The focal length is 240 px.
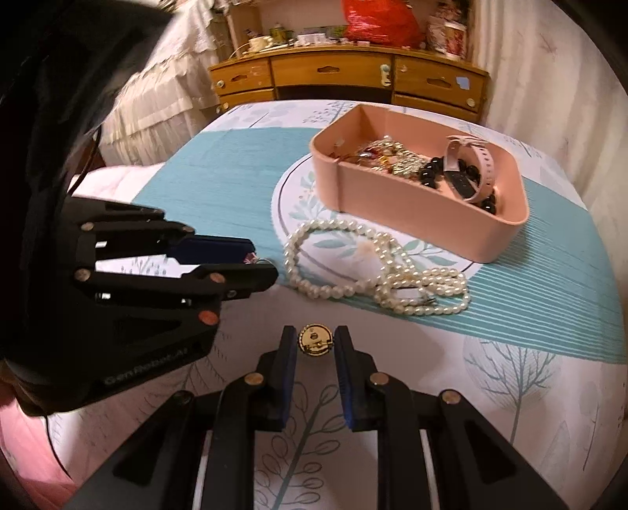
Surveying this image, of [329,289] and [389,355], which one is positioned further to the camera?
[329,289]

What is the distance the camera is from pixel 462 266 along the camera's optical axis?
0.151 meters

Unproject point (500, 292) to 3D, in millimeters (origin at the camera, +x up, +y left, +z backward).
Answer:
(-16, -134, -136)

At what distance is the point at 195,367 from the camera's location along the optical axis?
5.24 inches

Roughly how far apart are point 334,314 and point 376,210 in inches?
3.21

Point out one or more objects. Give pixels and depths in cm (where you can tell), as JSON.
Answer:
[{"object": "pearl necklace", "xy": [384, 282]}, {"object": "pink jewelry box", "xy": [412, 219], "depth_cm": 15.6}, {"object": "round gold brooch", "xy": [314, 339], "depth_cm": 12.6}]

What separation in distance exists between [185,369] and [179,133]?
1.369m

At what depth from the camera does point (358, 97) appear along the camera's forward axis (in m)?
0.739

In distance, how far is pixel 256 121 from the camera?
32.5cm

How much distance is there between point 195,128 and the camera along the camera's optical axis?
968 millimetres

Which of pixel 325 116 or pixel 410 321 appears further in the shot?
pixel 325 116

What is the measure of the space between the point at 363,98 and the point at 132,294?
981mm

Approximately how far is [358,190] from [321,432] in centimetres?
15.6

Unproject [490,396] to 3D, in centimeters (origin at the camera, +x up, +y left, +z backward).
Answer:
(-7.7, -10.6, -10.1)

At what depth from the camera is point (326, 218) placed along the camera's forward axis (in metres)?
0.189

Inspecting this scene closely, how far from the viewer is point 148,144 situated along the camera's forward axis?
43.45 inches

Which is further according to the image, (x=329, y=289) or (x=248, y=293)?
(x=329, y=289)

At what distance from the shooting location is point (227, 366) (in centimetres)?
13.3
